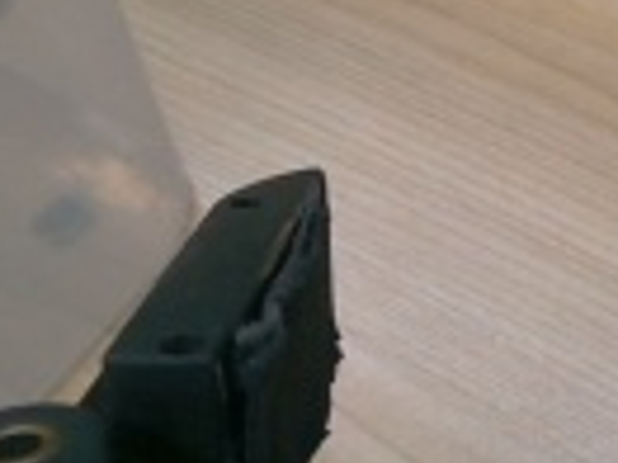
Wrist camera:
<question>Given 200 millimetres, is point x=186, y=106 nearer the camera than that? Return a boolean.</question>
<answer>false</answer>
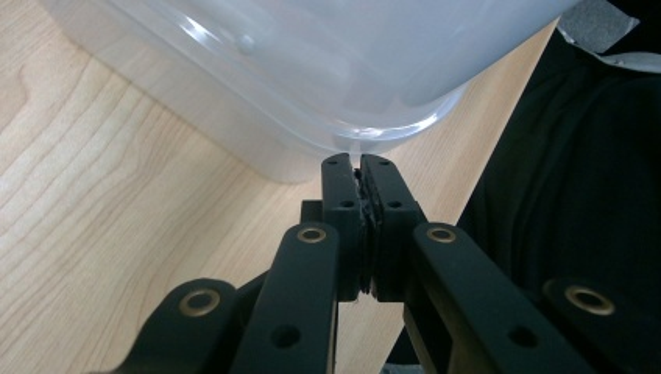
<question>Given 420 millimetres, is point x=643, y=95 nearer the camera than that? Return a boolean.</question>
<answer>true</answer>
